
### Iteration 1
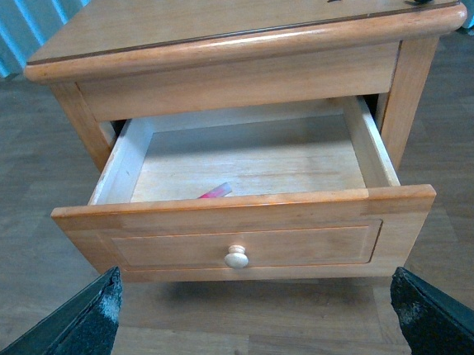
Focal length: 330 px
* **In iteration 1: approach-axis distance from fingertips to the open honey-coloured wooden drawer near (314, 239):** 19.3 cm

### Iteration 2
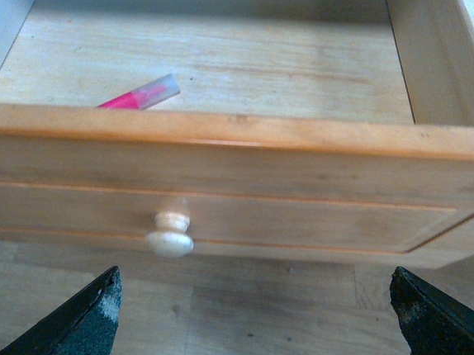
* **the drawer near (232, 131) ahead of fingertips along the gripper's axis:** 3.1 cm
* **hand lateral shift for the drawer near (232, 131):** left 0.5 cm
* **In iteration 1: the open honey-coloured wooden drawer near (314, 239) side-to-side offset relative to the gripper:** right 8.3 cm

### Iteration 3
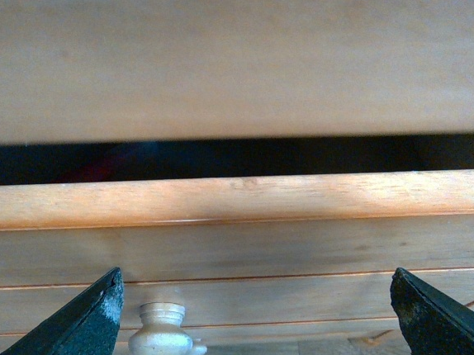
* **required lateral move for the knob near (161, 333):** left
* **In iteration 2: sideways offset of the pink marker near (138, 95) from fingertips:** left 7.3 cm
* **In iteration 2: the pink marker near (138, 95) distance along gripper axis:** 17.7 cm
